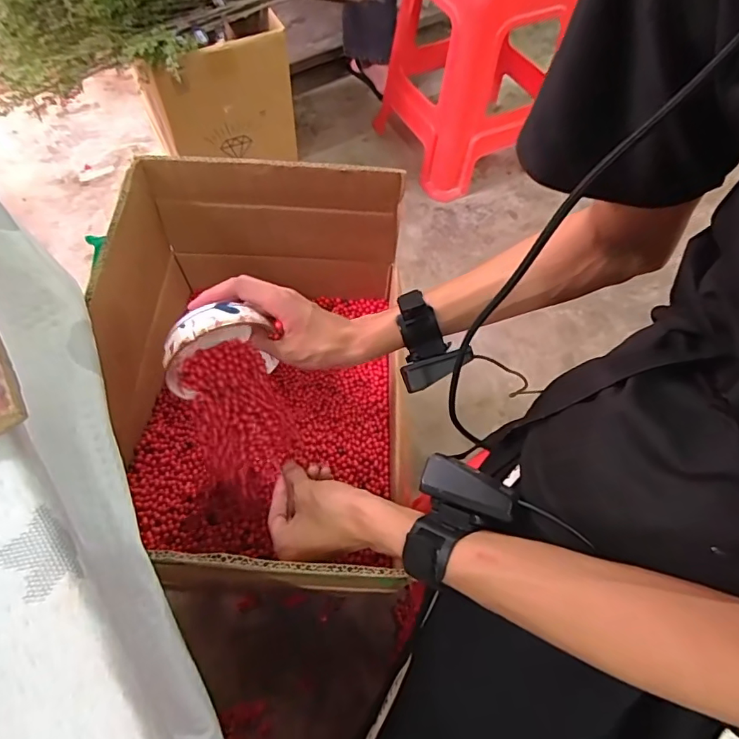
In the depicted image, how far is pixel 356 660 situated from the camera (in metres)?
0.822

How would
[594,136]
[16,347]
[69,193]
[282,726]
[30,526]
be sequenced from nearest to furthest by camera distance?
[30,526] → [594,136] → [16,347] → [282,726] → [69,193]

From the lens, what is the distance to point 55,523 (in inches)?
8.93

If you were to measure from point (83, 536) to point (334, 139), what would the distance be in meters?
1.372

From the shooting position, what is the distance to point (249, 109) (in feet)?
3.240

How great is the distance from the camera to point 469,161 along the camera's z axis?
1284 millimetres

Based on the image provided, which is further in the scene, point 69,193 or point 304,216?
point 69,193

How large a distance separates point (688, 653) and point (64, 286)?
497mm

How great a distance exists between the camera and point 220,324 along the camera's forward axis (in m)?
0.424

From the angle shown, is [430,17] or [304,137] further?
[430,17]

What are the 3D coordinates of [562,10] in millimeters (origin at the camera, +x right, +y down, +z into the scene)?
(431, -801, 1115)

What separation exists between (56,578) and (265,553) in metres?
0.321

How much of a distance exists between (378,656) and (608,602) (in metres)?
0.659

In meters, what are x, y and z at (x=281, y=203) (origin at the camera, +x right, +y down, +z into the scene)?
(-0.107, -0.202, 0.607)

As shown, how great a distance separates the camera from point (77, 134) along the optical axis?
142.6 cm

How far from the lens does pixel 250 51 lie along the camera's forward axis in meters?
0.905

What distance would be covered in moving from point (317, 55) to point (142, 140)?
0.586m

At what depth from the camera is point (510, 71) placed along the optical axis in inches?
62.20

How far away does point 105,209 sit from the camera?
1282mm

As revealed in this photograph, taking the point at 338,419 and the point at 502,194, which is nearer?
the point at 338,419

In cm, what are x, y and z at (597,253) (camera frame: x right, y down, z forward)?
(18.9, -9.6, 41.4)

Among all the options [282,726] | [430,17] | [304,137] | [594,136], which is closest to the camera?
[594,136]

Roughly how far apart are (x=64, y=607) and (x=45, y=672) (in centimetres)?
2.3
